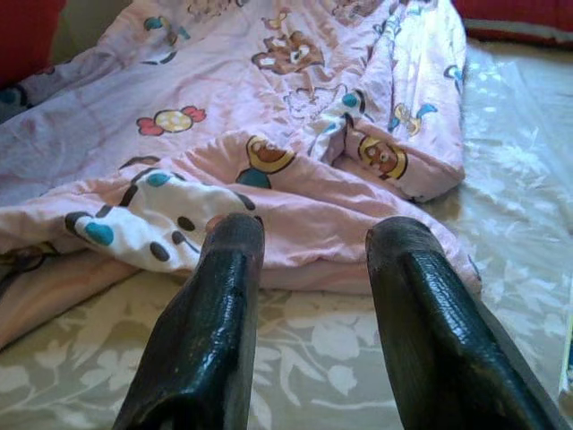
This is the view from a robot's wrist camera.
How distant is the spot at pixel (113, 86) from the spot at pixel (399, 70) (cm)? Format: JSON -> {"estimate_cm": 56.1}
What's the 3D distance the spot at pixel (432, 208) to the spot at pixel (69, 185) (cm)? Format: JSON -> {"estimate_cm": 47.7}
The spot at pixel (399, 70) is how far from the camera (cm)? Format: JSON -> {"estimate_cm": 74.7}
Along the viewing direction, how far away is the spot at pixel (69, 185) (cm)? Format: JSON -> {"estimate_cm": 42.1}
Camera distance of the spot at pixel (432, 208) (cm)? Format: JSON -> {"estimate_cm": 51.8}
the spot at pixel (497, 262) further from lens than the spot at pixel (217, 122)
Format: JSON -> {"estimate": false}
